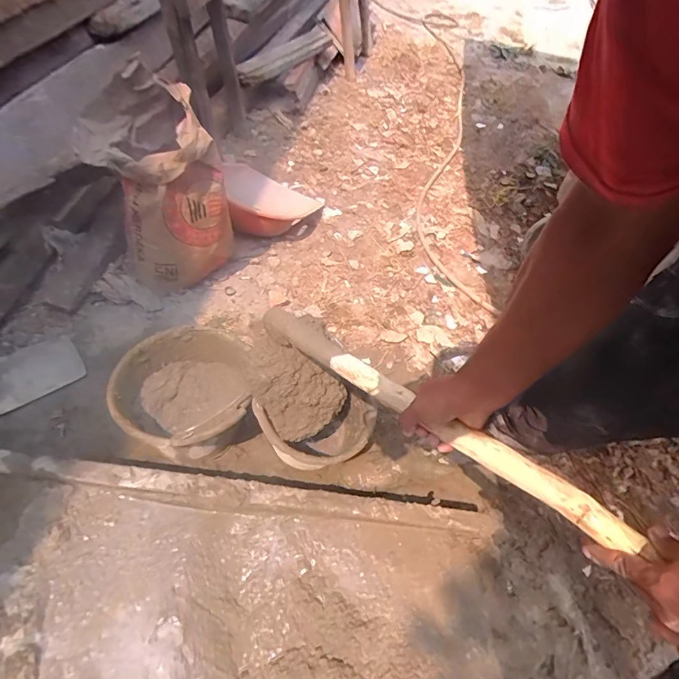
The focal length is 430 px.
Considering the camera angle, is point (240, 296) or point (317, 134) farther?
point (317, 134)

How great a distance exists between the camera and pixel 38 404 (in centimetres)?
104.1

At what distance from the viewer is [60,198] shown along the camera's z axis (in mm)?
1175

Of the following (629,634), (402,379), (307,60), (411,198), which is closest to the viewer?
(629,634)

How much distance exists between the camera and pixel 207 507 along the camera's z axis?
859 mm

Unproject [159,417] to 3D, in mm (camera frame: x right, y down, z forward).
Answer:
(-398, 172, 956)

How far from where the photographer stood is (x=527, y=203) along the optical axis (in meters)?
1.946

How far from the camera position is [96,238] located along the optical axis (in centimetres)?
131.5

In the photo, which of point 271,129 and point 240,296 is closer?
point 240,296

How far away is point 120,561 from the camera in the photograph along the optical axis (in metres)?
0.801

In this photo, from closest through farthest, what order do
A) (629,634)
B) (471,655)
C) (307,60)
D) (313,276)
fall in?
(471,655), (629,634), (313,276), (307,60)

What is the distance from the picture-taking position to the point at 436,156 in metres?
2.125

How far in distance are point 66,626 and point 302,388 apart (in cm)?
56.3

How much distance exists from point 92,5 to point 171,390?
1.586 metres

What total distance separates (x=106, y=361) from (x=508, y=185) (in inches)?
72.15

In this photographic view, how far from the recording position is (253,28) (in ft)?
7.291

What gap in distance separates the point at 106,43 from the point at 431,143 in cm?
145.4

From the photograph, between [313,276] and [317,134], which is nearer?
[313,276]

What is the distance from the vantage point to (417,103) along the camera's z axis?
2492 mm

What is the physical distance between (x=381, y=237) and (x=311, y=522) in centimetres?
112.1

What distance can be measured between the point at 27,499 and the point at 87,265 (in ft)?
2.339

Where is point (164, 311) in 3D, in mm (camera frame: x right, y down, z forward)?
(-522, -83, 1286)

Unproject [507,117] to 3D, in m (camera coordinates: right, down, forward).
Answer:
(0.975, -1.290, 2.501)
